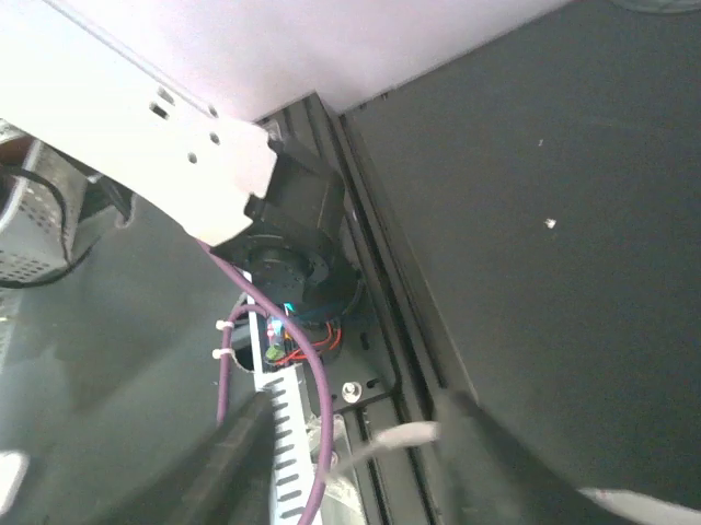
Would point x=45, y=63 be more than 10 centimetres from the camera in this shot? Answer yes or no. Yes.
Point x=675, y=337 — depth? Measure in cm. I'd say 26.8 centimetres.
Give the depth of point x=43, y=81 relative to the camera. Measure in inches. 7.1 inches or so.
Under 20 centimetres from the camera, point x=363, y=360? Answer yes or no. No.
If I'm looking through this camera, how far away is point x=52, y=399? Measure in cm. Somewhere near 45.0 centimetres.
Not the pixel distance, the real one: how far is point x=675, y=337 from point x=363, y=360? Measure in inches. Roughly 8.1 inches in a straight line.
